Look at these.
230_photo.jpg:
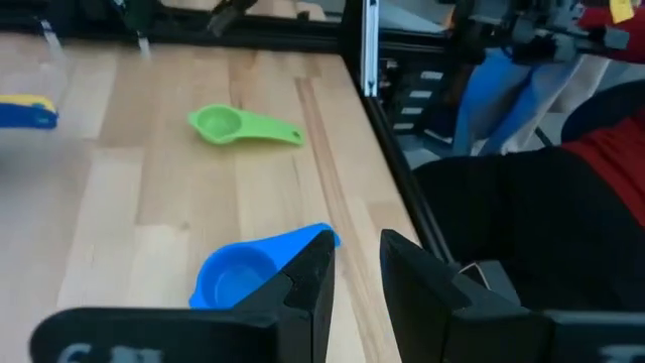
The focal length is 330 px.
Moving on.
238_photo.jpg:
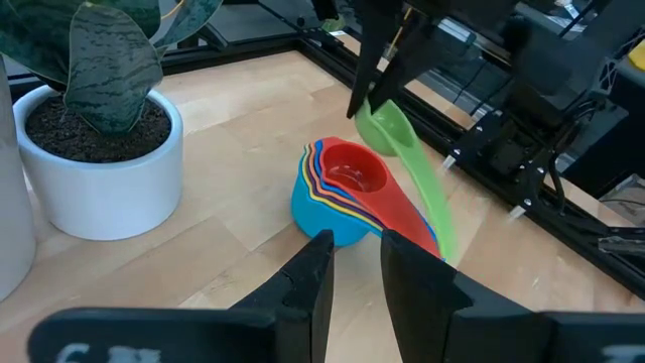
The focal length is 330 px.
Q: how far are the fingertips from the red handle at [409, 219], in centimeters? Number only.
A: 15.7
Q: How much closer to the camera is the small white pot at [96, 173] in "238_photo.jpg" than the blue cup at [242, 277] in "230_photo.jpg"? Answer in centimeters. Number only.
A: 10.1
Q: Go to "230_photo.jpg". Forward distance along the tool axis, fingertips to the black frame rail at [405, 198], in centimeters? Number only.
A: 27.2
